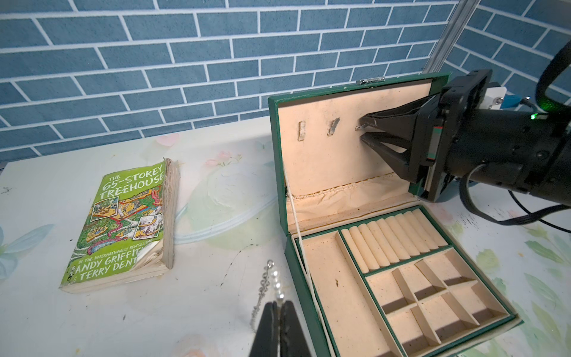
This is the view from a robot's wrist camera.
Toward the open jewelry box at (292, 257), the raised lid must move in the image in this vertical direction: down.
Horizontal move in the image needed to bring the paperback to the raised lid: right.
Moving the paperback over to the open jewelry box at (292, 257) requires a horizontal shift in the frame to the right.
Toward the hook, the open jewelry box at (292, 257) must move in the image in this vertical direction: up.
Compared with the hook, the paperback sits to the left in the photo.
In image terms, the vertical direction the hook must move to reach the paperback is down.
